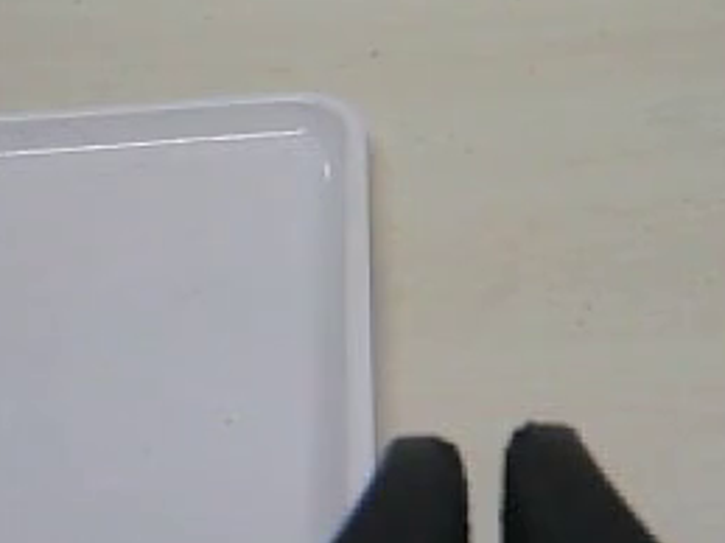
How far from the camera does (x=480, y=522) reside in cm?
36.6

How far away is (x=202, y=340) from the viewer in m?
0.44

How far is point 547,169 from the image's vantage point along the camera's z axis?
19.68 inches

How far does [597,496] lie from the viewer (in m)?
0.10

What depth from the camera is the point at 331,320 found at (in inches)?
17.25

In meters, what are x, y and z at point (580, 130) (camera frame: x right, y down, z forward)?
(0.083, -0.054, 0.521)

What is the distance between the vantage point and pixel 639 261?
17.78 inches

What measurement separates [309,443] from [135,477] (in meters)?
0.05

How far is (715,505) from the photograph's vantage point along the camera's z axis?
0.37m

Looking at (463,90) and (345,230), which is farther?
(463,90)

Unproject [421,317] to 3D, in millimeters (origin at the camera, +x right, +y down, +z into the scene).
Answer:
(19, 15, 438)

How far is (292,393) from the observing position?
413 mm

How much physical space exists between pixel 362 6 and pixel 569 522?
0.54m

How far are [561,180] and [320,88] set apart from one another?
0.12 meters

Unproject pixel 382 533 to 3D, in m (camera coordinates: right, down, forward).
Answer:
(0.001, 0.018, 0.096)

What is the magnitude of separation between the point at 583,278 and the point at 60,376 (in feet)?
0.55

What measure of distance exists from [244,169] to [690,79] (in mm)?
182

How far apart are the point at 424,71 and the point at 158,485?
24.2cm

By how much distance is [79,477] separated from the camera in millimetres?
394
